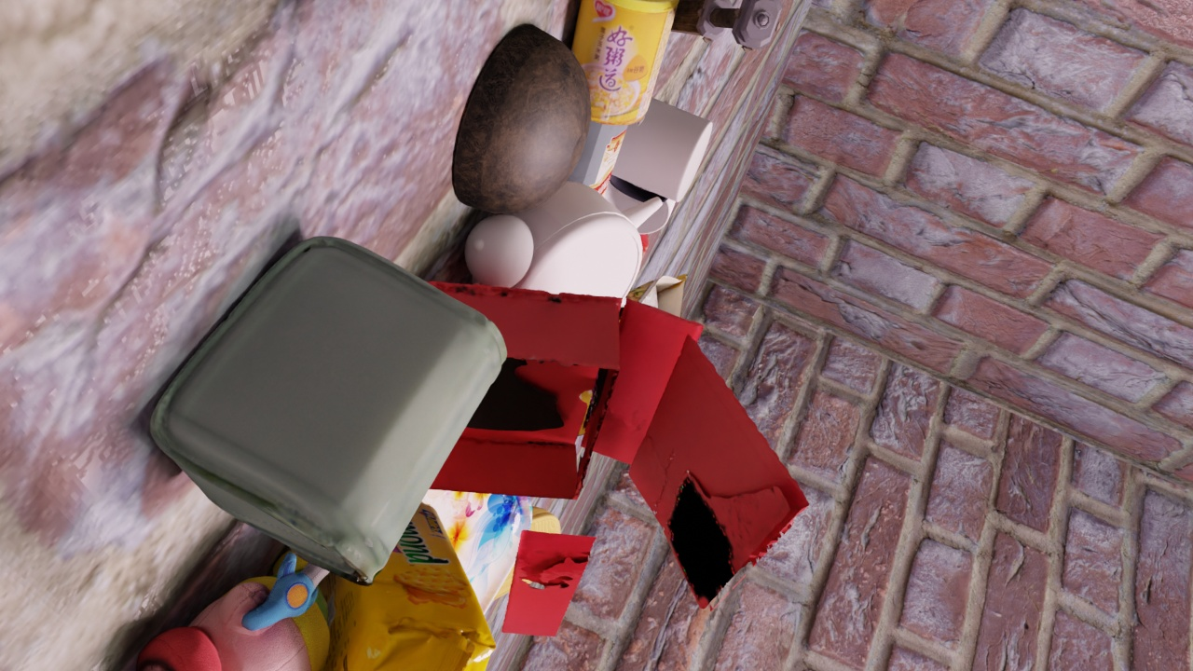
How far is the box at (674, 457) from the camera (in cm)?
60.4
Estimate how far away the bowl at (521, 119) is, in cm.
55.0
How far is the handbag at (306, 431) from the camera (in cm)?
37.7
